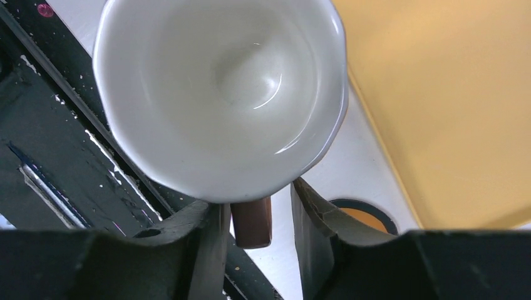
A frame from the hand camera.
Question: Along the approach direction, how far must the gripper still advance to reach the orange black-rimmed coaster at (358, 209)?
Answer: 2.4 cm

Question: The gripper needs to line up with the orange black-rimmed coaster at (358, 209); what side-to-side move does that take?
Answer: right 8.1 cm

